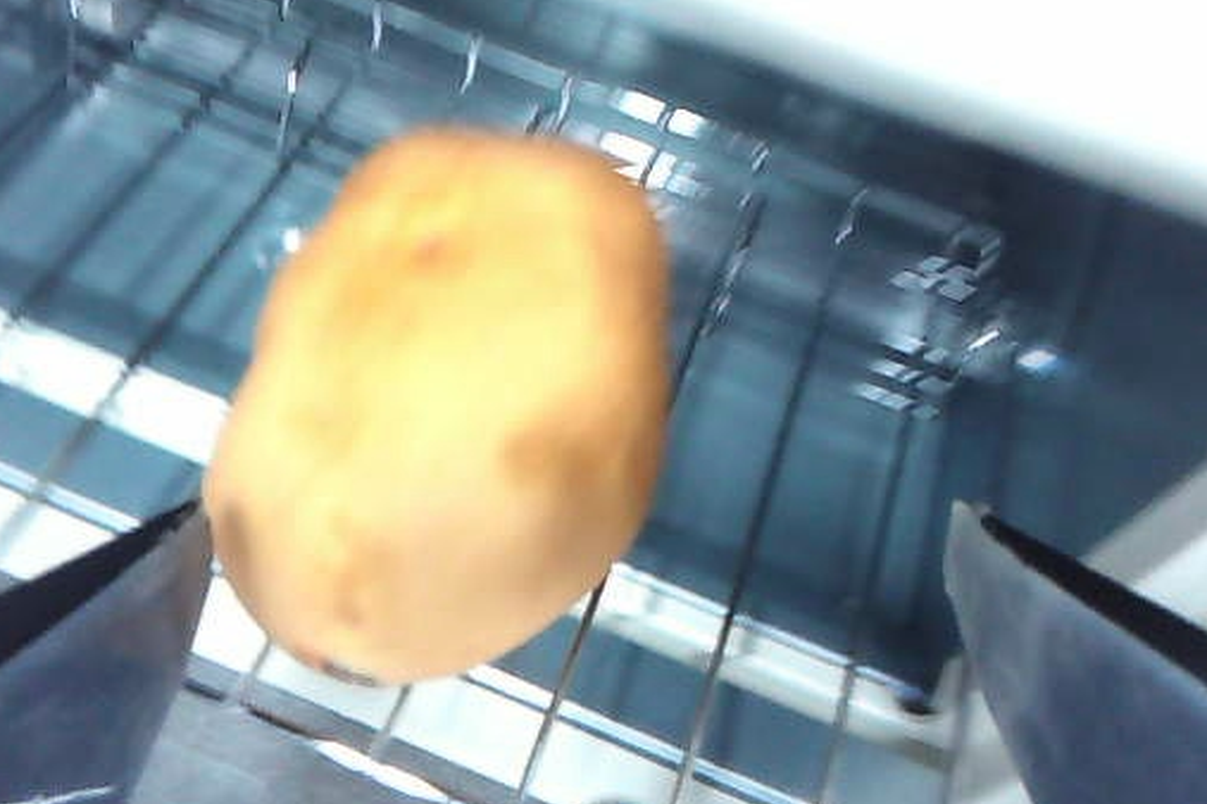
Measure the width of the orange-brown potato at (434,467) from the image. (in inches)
2.3 inches
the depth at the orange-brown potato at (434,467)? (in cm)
12.8 centimetres
